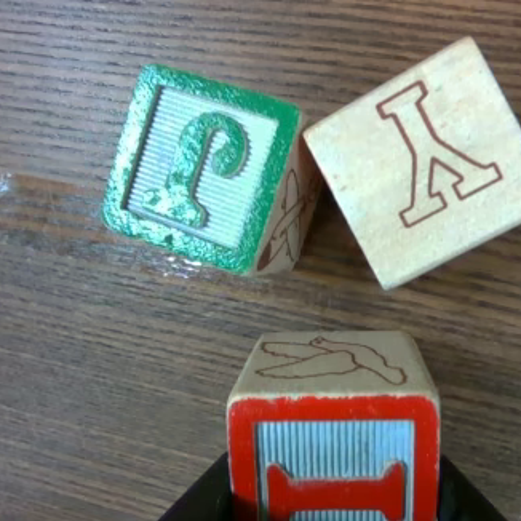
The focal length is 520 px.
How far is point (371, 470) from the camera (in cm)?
7.3
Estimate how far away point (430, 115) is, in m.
0.080
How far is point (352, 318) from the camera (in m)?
0.115
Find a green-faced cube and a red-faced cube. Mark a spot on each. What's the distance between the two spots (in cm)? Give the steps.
Green-faced cube: at (214, 184), depth ≈ 8.7 cm
Red-faced cube: at (334, 400), depth ≈ 7.2 cm
Gap in the image plane ≈ 3.9 cm
Depth gap = 8.7 - 7.2 = 1.5 cm
Total distance = sqrt(gap in the image plane^2 + depth gap^2) = sqrt(3.9^2 + 1.5^2) = 4.2 cm
